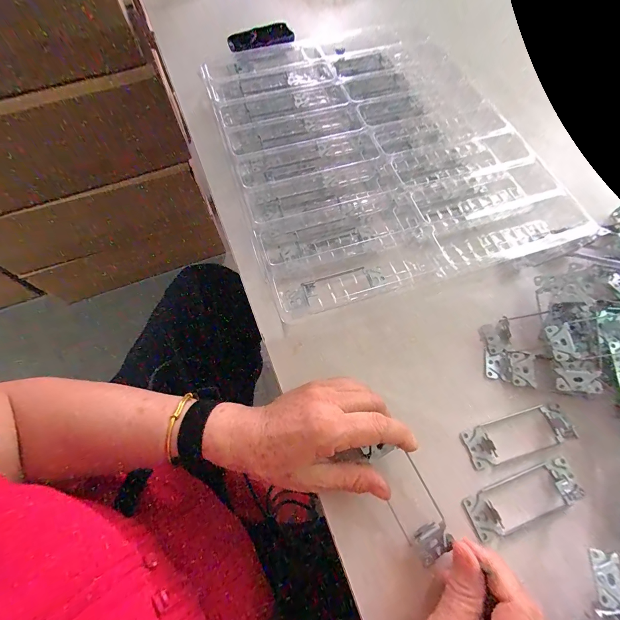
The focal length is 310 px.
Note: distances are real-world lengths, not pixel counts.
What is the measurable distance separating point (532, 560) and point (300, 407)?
22.7 cm

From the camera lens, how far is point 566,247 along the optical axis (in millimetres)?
353

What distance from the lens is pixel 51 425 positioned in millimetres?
261

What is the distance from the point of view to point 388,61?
0.474 m

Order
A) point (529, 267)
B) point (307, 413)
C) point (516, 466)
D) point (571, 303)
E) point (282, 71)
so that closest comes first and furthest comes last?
point (307, 413), point (516, 466), point (571, 303), point (529, 267), point (282, 71)

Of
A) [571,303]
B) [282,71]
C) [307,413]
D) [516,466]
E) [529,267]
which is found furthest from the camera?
[282,71]

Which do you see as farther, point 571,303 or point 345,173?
point 345,173

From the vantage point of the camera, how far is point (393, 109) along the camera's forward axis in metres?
0.433

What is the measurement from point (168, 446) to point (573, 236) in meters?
0.434

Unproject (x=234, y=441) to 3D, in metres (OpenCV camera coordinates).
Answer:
(-0.063, 0.110, 0.261)

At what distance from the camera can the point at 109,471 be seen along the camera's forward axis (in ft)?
0.851

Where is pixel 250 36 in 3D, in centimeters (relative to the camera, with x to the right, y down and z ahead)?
(-10.2, -47.0, 54.0)

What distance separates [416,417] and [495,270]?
0.647 ft

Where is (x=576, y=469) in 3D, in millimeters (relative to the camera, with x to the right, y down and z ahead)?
(243, 145, 286)

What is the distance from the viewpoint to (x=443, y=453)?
11.57 inches

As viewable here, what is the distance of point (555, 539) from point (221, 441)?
0.954 feet

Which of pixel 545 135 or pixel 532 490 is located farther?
pixel 545 135

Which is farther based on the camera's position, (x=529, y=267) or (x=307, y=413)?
(x=529, y=267)

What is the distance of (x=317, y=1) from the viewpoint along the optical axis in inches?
25.90

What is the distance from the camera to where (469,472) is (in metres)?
0.285

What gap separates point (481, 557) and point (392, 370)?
0.520ft

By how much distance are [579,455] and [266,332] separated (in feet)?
1.056

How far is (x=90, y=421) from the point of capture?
26.9 centimetres
